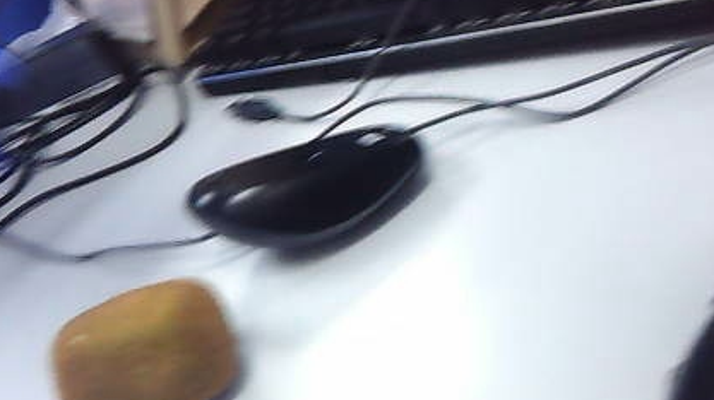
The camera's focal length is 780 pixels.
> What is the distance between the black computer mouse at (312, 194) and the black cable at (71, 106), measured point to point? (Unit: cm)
The distance is about 32.4 cm.
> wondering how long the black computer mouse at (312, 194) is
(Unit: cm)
Somewhere around 9.9 cm.
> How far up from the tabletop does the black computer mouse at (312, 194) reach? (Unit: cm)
I'd say 4.8 cm.
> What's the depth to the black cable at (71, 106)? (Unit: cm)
I'd estimate 58.2 cm.
